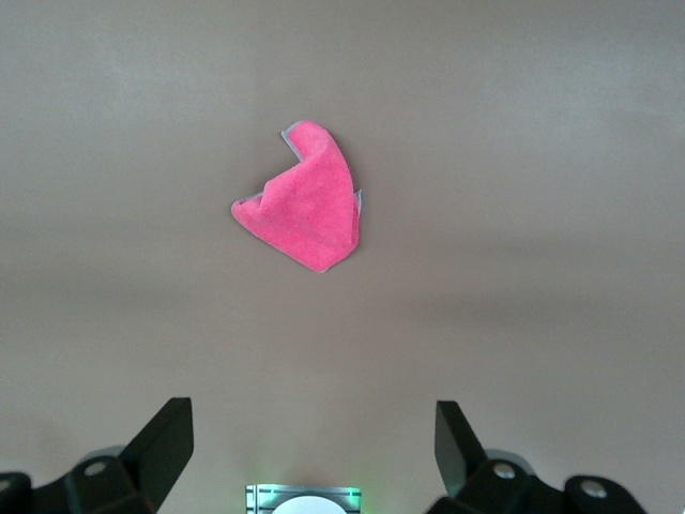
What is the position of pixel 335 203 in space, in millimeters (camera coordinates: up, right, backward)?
(71, -13, -536)

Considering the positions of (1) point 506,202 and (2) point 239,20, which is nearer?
(2) point 239,20

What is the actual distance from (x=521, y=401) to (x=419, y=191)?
1.252 feet

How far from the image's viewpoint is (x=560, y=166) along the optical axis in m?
0.559

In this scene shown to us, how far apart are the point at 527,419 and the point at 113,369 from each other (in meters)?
0.662

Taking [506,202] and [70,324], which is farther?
[70,324]

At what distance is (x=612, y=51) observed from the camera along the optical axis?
1.708ft

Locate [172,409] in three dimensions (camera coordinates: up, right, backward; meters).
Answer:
(-0.050, -0.057, -0.136)

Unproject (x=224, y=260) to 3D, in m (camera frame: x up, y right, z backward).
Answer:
(-0.003, -0.172, -0.590)

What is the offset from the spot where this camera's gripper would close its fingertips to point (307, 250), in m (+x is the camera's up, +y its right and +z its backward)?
(0.072, -0.041, -0.407)

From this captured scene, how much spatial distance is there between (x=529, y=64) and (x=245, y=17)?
36.0 centimetres

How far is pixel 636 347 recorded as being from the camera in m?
0.638

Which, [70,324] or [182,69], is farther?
[70,324]

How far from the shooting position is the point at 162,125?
0.537 m

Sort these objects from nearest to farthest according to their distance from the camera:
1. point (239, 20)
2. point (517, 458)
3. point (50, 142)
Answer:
point (239, 20)
point (50, 142)
point (517, 458)

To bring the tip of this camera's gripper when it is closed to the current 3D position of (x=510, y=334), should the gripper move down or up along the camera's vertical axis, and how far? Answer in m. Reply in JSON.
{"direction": "down", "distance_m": 0.056}

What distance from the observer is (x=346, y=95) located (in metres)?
0.531

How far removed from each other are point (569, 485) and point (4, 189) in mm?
706

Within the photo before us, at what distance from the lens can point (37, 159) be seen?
546mm

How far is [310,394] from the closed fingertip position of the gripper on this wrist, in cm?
51.5

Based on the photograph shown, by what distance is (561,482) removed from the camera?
70.8cm

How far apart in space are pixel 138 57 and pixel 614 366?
2.672 ft

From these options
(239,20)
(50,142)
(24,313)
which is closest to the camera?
(239,20)

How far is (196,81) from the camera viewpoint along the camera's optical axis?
523 millimetres

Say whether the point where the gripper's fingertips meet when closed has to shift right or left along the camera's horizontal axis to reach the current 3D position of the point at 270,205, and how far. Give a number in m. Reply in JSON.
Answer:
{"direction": "left", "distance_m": 0.083}

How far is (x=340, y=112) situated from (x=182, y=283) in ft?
1.073

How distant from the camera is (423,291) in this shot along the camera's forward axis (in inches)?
23.89
